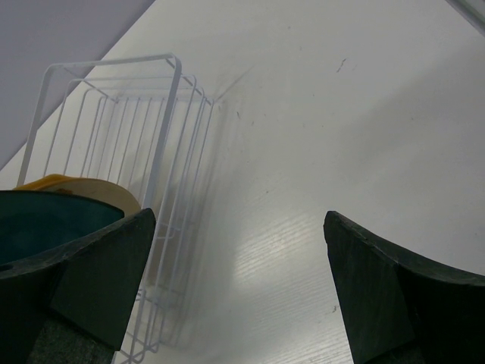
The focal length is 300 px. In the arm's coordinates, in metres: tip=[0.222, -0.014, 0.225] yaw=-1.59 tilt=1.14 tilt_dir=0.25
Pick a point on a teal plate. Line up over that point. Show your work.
Teal plate: pixel (42, 220)
Spot straight below the gripper: (342, 229)
Offset right in the picture ≈ -0.267 m
Offset up in the picture ≈ 0.008 m
Picture right, in the arm's axes = (cos(yaw), sin(yaw)) = (cos(-1.59), sin(-1.59)) = (-0.019, -1.000)
Picture up, in the arm's axes = (-sin(yaw), cos(yaw)) = (1.000, -0.019)
Move = offset right × picture right + offset up × picture up = -0.267 × (-0.019, -1.000) + 0.008 × (1.000, -0.019) = (0.013, 0.267) m
New position = tip + move = (0.222, -0.014) + (0.013, 0.267) = (0.235, 0.253) m
Length of the move = √(0.013² + 0.267²) = 0.267 m
Lined up to begin with (within 0.02 m)? 0.267 ≥ 0.02, so no
